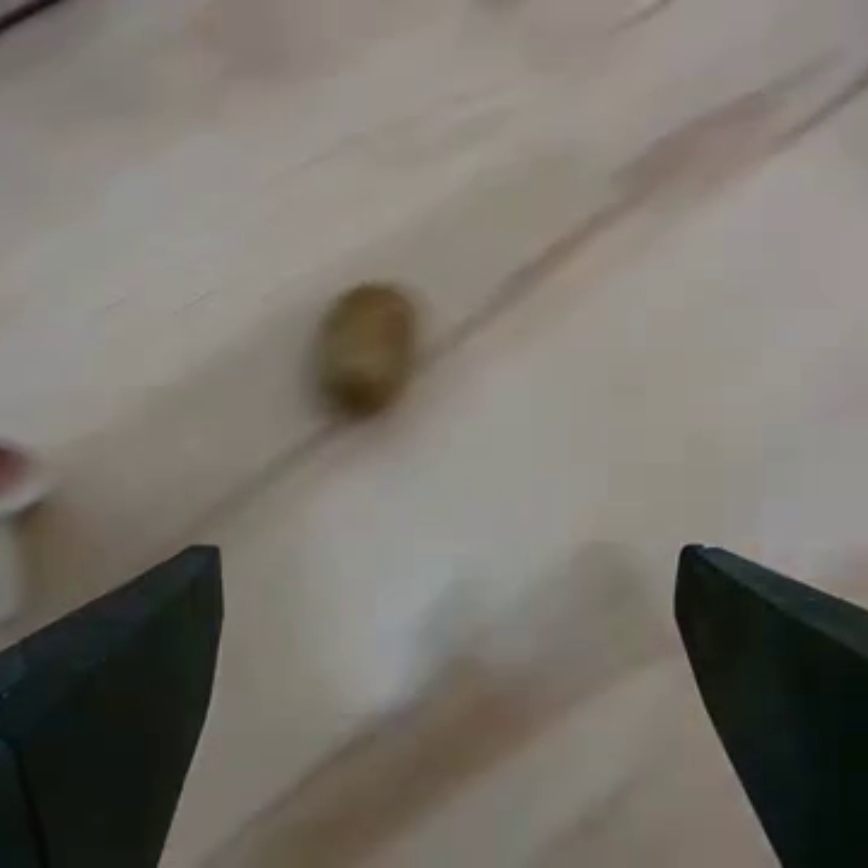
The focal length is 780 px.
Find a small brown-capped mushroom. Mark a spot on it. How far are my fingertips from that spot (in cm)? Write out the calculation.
Where the fingertips would meet: at (455, 578), depth ≈ 11.0 cm
Small brown-capped mushroom: at (367, 338), depth ≈ 17.0 cm
Ahead = object depth - fingertip depth = 17.0 - 11.0 = 6.0 cm
Right of the fingertips ≈ -1.3 cm
Down from the fingertips ≈ -4.1 cm
Distance = √(ahead² + right² + down²) = √(6.0² + (-1.3)² + (-4.1)²) = 7.4 cm
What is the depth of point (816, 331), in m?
0.202
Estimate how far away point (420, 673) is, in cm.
16.9
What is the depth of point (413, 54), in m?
0.209
